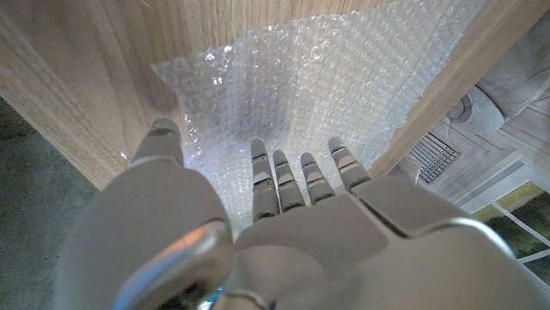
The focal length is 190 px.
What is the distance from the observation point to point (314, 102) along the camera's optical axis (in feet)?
0.758

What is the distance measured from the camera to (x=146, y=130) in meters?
0.159

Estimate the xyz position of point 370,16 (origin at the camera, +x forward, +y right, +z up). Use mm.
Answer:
(179, 93, 123)

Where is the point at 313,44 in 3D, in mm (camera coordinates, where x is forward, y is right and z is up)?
(172, 38, 95)

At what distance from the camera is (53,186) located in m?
0.722

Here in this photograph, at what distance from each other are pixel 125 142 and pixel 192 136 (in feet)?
0.174

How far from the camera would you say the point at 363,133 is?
34.5 cm

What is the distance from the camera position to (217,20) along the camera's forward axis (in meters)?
0.127

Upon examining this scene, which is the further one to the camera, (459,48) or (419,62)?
(459,48)

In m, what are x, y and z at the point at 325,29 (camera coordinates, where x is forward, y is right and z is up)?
(0.167, 0.047, 0.104)

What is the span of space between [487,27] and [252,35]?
0.391m

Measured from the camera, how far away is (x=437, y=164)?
584 mm

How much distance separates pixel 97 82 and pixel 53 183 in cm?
94.3

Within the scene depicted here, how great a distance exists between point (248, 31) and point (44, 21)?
0.109m

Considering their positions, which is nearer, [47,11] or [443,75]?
[47,11]

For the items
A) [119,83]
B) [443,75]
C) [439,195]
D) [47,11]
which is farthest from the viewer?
[439,195]

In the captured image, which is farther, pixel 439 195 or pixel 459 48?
pixel 439 195

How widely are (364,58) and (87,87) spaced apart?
25.1cm

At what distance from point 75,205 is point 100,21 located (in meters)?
0.898

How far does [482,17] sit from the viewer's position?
26.8 cm

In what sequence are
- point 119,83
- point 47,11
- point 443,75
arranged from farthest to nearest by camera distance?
point 443,75 → point 119,83 → point 47,11

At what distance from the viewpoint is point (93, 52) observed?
0.111 metres

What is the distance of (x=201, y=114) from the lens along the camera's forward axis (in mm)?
171
